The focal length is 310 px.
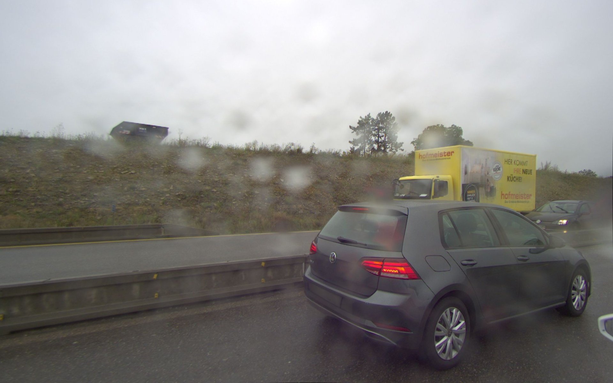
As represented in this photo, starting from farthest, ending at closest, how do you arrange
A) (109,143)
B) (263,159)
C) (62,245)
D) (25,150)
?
(263,159) > (109,143) > (25,150) > (62,245)

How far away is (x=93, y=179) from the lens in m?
17.7

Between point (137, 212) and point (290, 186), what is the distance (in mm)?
10881

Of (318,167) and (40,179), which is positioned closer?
(40,179)

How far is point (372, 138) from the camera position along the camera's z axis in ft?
202

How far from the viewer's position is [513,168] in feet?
51.8

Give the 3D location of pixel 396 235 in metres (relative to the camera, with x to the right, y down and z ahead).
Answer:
(0.72, 0.33, 2.59)

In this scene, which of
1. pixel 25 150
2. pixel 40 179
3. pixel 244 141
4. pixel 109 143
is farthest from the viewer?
pixel 244 141

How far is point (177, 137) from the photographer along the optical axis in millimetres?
25109

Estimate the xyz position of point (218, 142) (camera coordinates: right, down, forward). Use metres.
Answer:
(-8.06, -4.45, 28.19)

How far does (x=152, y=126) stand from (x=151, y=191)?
9524mm

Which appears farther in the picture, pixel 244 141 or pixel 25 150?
pixel 244 141

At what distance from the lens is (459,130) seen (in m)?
72.6

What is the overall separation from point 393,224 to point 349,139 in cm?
5839

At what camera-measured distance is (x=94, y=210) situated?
1566cm

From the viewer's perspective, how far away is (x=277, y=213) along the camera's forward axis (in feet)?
59.1

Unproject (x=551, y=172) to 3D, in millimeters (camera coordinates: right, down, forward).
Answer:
(39249, -3303, 50905)

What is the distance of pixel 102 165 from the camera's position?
1906cm

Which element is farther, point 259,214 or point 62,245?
point 259,214

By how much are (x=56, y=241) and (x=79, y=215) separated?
6.32 meters

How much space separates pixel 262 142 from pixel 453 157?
1879cm

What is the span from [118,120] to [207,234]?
59.3 feet

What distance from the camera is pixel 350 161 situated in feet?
106
